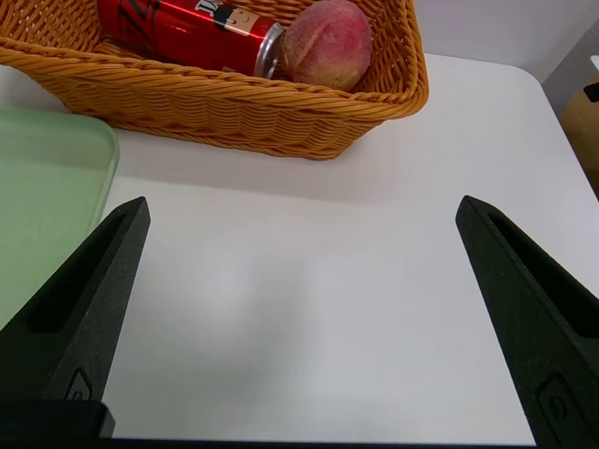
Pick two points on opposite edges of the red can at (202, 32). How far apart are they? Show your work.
True span ≈ 15.3 cm
Opposite edges: (99, 19), (277, 43)
Apparent span = sqrt((277 - 99)^2 + (43 - 19)^2) = 180 px
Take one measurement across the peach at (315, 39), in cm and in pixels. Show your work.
True span ≈ 7.1 cm
Opposite edges: (283, 34), (372, 50)
Apparent span = sqrt((372 - 283)^2 + (50 - 34)^2) = 90 px
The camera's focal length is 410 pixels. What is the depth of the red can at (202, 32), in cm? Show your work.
Distance from the camera = focal length * true span / apparent span = 410 * 15.3 / 180 = 34.9 cm
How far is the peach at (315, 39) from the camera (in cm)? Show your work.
Distance from the camera = focal length * true span / apparent span = 410 * 7.1 / 90 = 32.3 cm
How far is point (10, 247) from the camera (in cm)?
26.3
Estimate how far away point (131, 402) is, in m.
0.222
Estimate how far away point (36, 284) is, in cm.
25.2
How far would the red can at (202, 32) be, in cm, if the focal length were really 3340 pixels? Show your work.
Distance from the camera = focal length * true span / apparent span = 3340 * 15.3 / 180 = 283.9 cm
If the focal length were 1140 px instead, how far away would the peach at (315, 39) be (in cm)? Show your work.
Distance from the camera = focal length * true span / apparent span = 1140 * 7.1 / 90 = 89.9 cm
